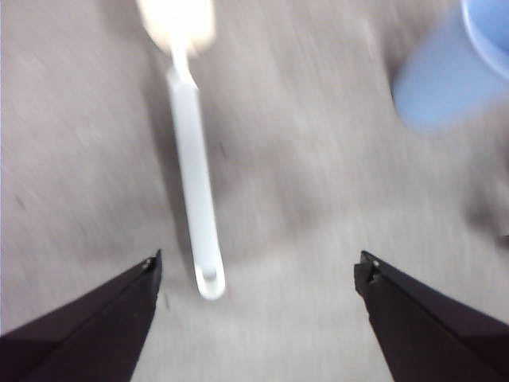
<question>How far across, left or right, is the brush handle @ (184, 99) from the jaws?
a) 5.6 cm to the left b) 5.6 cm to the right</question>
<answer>a</answer>
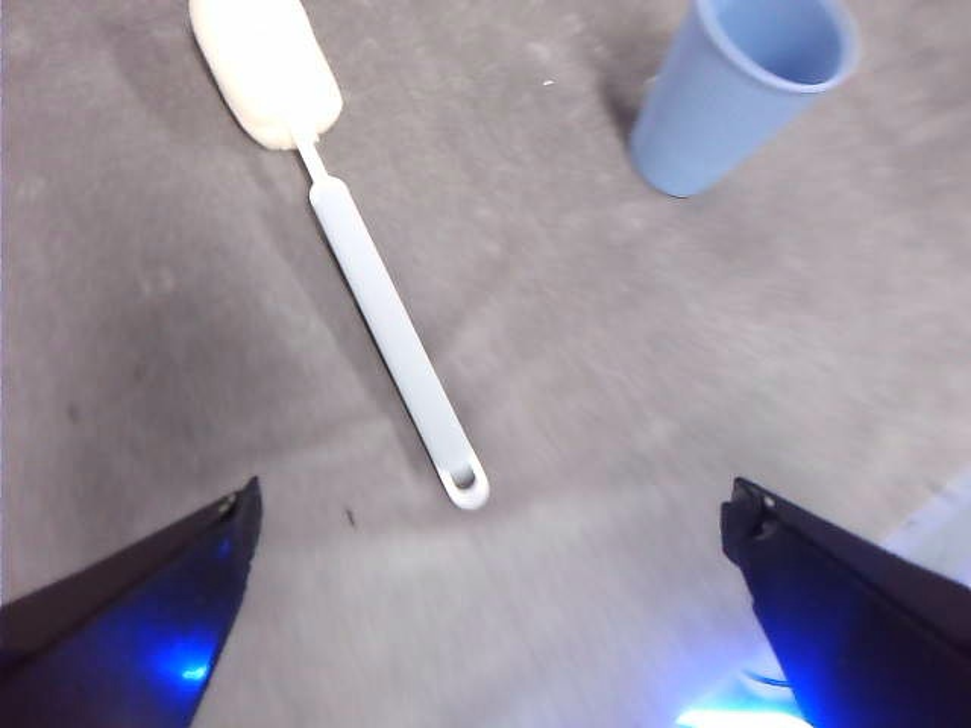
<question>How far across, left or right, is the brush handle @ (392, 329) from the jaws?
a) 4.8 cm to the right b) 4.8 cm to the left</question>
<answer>b</answer>
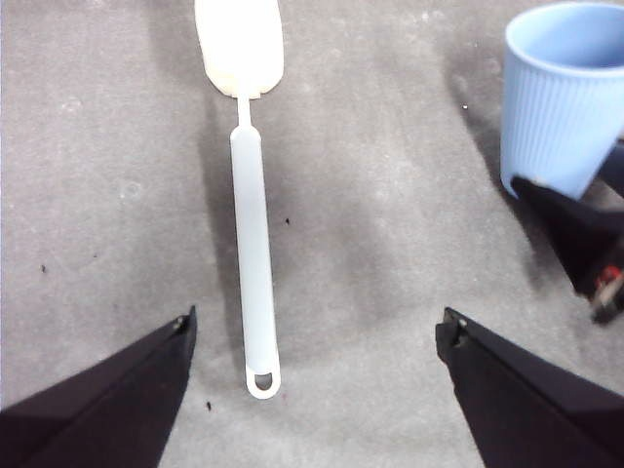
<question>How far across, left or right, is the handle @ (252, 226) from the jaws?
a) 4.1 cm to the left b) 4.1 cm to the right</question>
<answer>a</answer>
